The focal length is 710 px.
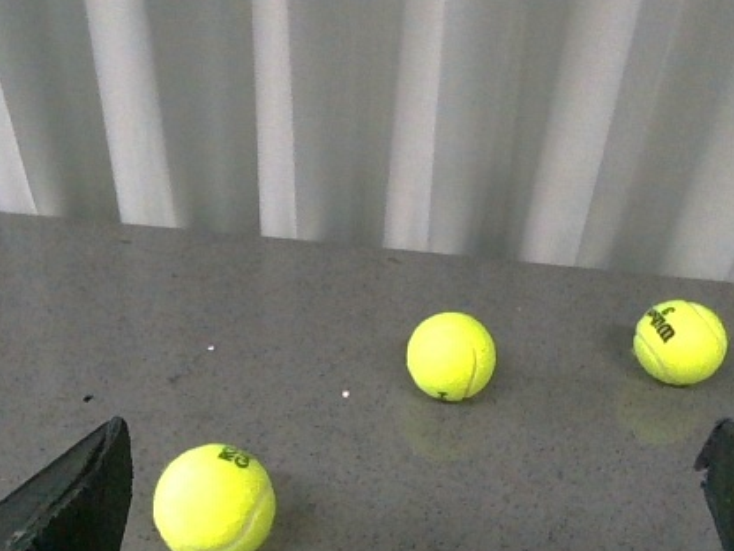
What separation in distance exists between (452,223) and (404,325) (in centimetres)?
16.1

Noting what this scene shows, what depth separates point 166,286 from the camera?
2.168 ft

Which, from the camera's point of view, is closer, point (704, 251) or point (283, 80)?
point (283, 80)

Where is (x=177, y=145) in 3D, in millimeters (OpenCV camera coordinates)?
(-196, -134, 727)

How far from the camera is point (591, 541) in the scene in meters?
0.433

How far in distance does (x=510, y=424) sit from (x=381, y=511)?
13.2cm

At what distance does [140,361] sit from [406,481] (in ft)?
0.779

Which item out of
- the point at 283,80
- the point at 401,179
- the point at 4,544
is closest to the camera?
the point at 4,544

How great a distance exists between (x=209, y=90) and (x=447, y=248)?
0.294 m

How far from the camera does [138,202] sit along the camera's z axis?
0.766 m

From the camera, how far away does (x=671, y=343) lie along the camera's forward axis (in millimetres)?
555

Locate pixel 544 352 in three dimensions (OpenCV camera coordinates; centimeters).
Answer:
(15.3, 6.7, 61.1)

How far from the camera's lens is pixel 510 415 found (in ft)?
1.743

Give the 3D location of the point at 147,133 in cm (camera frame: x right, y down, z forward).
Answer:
(-22.3, -14.4, 71.2)

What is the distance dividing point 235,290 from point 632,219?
0.414 m

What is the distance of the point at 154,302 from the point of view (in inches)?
24.98

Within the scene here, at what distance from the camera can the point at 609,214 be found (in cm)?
73.0

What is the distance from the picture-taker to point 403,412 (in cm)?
52.6

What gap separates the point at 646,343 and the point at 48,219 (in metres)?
0.620

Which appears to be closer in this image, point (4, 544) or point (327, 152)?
point (4, 544)

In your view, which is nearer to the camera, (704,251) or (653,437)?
(653,437)

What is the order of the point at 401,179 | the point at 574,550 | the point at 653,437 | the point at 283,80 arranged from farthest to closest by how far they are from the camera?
the point at 401,179 → the point at 283,80 → the point at 653,437 → the point at 574,550

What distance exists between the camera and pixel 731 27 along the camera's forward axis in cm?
64.0
